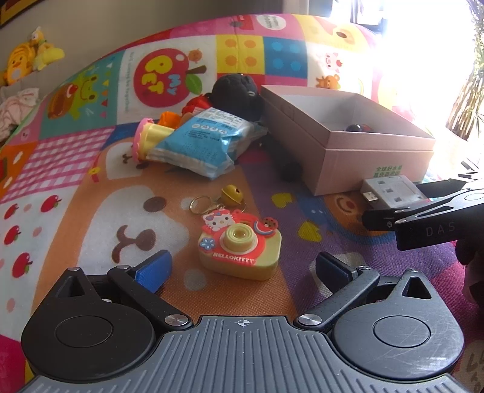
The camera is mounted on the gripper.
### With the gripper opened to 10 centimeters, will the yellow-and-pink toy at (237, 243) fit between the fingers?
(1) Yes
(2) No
(1)

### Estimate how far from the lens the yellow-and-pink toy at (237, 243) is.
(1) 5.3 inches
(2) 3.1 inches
(1)

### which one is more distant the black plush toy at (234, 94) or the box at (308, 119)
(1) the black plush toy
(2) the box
(1)

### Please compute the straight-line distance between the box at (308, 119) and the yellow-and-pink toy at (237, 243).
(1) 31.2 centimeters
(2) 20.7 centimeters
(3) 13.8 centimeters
(3)

